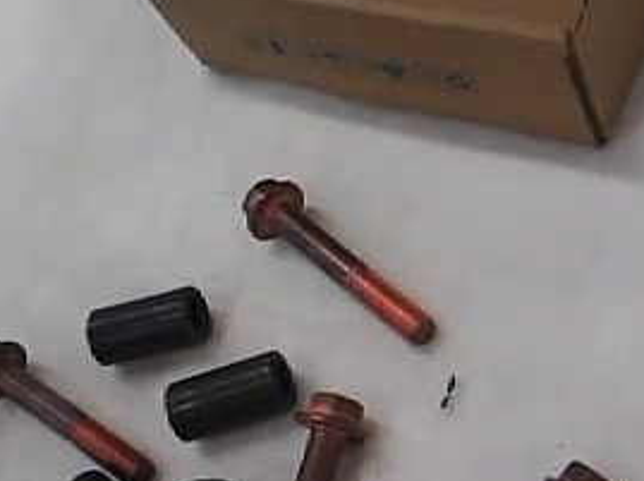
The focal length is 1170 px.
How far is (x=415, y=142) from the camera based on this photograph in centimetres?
35.7

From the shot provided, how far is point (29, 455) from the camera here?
35.9 centimetres

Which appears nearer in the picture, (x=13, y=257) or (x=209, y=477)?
(x=209, y=477)

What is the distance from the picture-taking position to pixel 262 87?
392mm

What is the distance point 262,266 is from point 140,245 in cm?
4.7

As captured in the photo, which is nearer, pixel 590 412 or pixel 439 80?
pixel 590 412

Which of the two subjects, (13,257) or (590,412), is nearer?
(590,412)

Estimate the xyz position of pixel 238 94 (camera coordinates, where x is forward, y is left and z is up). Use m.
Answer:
(0.395, 0.028, 0.049)

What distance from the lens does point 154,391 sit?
0.352m

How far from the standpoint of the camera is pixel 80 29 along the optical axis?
0.440 m

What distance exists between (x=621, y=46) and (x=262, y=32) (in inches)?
4.31

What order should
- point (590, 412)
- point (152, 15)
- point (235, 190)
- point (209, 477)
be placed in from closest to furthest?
1. point (590, 412)
2. point (209, 477)
3. point (235, 190)
4. point (152, 15)

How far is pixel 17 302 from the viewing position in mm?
389

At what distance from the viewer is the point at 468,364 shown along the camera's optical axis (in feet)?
1.035

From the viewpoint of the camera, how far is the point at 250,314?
0.351 meters

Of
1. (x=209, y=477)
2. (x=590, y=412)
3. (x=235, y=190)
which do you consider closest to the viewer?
(x=590, y=412)

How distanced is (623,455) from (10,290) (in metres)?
0.211

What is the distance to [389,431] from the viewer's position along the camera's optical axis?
315 millimetres

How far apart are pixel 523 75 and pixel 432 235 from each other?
0.055 m

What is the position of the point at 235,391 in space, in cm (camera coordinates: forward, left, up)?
(32.4, 2.4, -4.2)

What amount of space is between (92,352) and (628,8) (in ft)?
0.606

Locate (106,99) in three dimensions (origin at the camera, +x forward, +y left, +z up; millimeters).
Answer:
(418, 76, 50)

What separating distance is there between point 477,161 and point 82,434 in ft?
0.463
